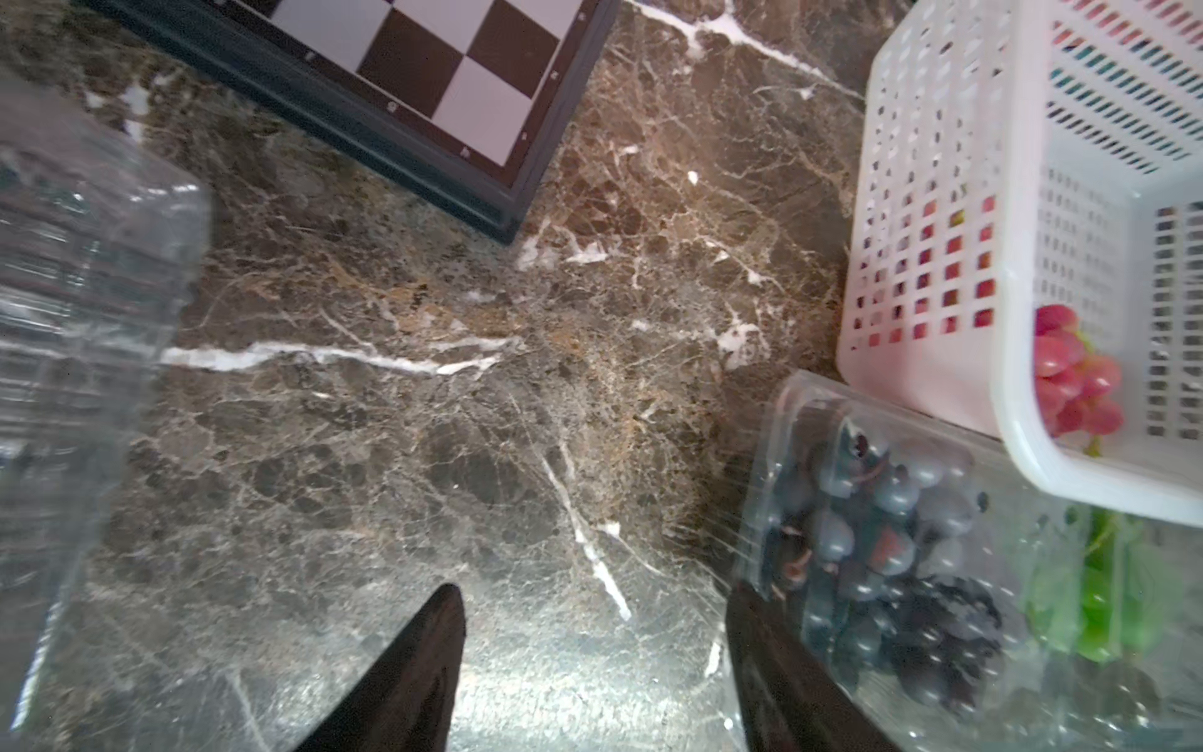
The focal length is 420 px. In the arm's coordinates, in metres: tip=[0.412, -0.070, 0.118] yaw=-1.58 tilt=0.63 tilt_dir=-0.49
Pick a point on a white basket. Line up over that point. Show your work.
White basket: at (1029, 194)
Spot straight below the gripper: (519, 503)
Error right in the image ≈ 0.151 m
Error up in the image ≈ 0.106 m
Image right, in the arm's axes = (cos(yaw), sin(yaw)) = (cos(-1.58), sin(-1.58)) = (-0.009, -1.000)
Image up, in the arm's axes = (-sin(yaw), cos(yaw)) = (1.000, -0.009)
Move = error right × image right + error up × image up = 0.151 × (-0.009, -1.000) + 0.106 × (1.000, -0.009) = (0.105, -0.152) m
Target = tip + move = (0.412, -0.070) + (0.105, -0.152) = (0.517, -0.222) m
Distance to move = √(0.105² + (-0.152)²) = 0.185 m
Lined up already (within 0.02 m)? 0.185 ≥ 0.02, so no
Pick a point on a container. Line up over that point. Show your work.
Container: at (996, 609)
Spot straight below the gripper: (519, 503)
Error right in the image ≈ 0.194 m
Error up in the image ≈ -0.042 m
Image right, in the arm's axes = (cos(yaw), sin(yaw)) = (cos(-1.58), sin(-1.58)) = (-0.009, -1.000)
Image up, in the arm's axes = (-sin(yaw), cos(yaw)) = (1.000, -0.009)
Move = error right × image right + error up × image up = 0.194 × (-0.009, -1.000) + (-0.042) × (1.000, -0.009) = (-0.044, -0.194) m
Target = tip + move = (0.412, -0.070) + (-0.044, -0.194) = (0.368, -0.264) m
Distance to move = √((-0.044)² + (-0.194)²) = 0.199 m
Lined up already (within 0.02 m)? 0.199 ≥ 0.02, so no
